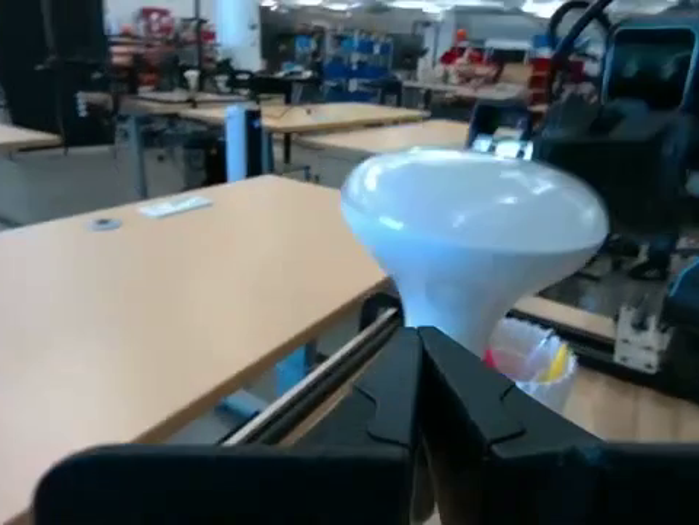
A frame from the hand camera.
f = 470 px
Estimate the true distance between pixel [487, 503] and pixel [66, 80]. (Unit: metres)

3.920 m

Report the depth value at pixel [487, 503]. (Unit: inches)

2.3 in

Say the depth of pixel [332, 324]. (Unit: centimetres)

75.7 cm

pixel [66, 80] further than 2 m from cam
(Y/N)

Y

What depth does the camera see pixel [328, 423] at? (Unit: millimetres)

63 mm

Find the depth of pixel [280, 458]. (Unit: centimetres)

3.4 cm

